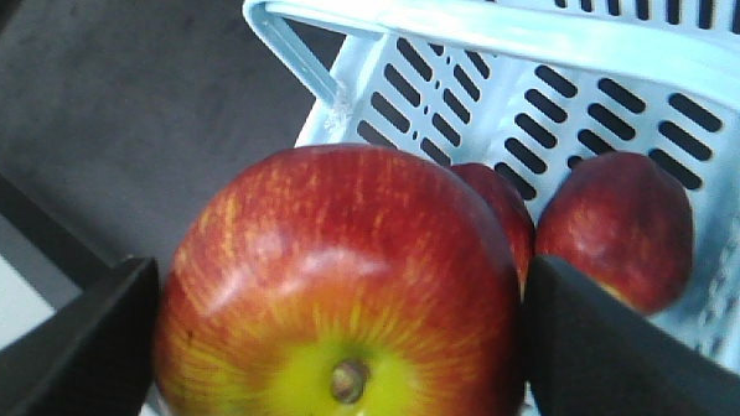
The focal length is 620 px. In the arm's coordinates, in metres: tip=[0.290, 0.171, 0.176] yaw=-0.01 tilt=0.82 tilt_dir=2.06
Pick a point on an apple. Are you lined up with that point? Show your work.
Apple: pixel (339, 320)
Going straight down, the gripper lands at: (340, 305)
Offset right in the image ≈ 0.011 m
Offset up in the image ≈ -0.004 m
Image right, in the arm's axes = (cos(yaw), sin(yaw)) = (cos(-0.01), sin(-0.01)) = (1.000, -0.010)
Image up, in the arm's axes = (-sin(yaw), cos(yaw)) = (0.010, 1.000)
Move = offset right * image right + offset up * image up = 0.011 * (1.000, -0.010) + (-0.004) * (0.010, 1.000) = (0.011, -0.004) m
Target = tip + move = (0.290, 0.171) + (0.011, -0.004) = (0.301, 0.167) m
Length of the move = sqrt(0.011^2 + (-0.004)^2) = 0.012 m
Lined up (within 0.02 m)? 0.012 < 0.02, so yes
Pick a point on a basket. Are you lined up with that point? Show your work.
Basket: pixel (543, 22)
Going straight down, the gripper lands at: (340, 305)
Offset right in the image ≈ 0.040 m
Offset up in the image ≈ 0.067 m
Image right, in the arm's axes = (cos(yaw), sin(yaw)) = (cos(-0.01), sin(-0.01)) = (1.000, -0.010)
Image up, in the arm's axes = (-sin(yaw), cos(yaw)) = (0.010, 1.000)
Move = offset right * image right + offset up * image up = 0.040 * (1.000, -0.010) + 0.067 * (0.010, 1.000) = (0.041, 0.067) m
Target = tip + move = (0.290, 0.171) + (0.041, 0.067) = (0.331, 0.238) m
Length of the move = sqrt(0.041^2 + 0.067^2) = 0.079 m
Lined up (within 0.02 m)? 0.079 >= 0.02, so no
